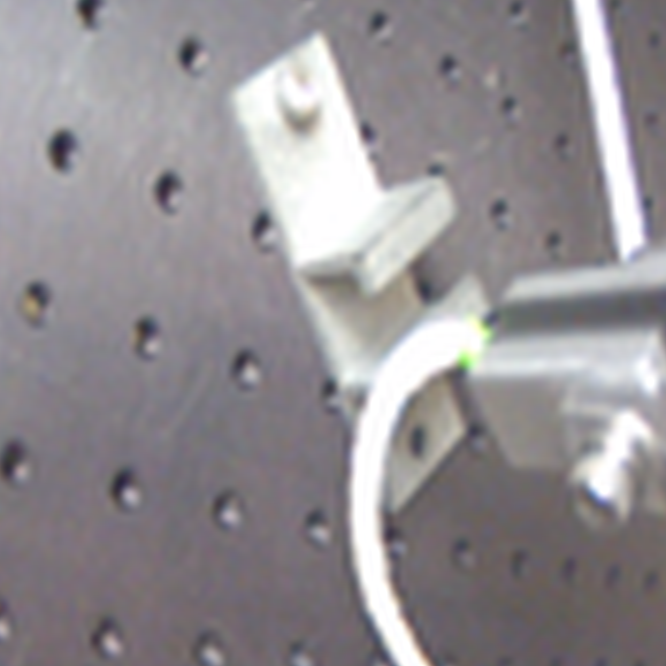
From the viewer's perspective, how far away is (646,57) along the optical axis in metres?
0.272

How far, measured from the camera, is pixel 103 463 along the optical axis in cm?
16.0

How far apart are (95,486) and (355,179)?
0.083 m

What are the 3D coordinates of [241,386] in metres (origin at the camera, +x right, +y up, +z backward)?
(-0.020, -0.009, -0.179)

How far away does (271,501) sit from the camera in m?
0.182

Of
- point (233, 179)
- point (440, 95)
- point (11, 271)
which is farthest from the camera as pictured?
point (440, 95)

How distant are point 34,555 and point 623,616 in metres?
0.197

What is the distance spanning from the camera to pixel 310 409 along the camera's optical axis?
0.619 feet

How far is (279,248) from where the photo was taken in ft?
0.606

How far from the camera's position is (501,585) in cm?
22.4

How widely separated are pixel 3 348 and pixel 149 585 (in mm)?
49

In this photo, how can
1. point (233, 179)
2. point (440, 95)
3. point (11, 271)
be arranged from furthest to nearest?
point (440, 95) → point (233, 179) → point (11, 271)

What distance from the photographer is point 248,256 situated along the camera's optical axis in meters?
0.180

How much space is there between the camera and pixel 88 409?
0.158m

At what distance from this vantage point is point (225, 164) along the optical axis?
178mm

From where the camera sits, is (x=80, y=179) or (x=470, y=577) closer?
(x=80, y=179)

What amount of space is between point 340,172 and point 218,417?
53 millimetres

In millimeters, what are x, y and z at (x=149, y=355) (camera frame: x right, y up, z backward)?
(-39, -4, -167)

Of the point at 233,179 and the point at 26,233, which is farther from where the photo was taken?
the point at 233,179

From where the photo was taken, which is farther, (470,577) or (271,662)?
(470,577)

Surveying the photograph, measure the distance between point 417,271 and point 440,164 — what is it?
0.024 metres

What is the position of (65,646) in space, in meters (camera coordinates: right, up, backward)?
(-0.055, -0.048, -0.154)

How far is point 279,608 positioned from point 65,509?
54 mm
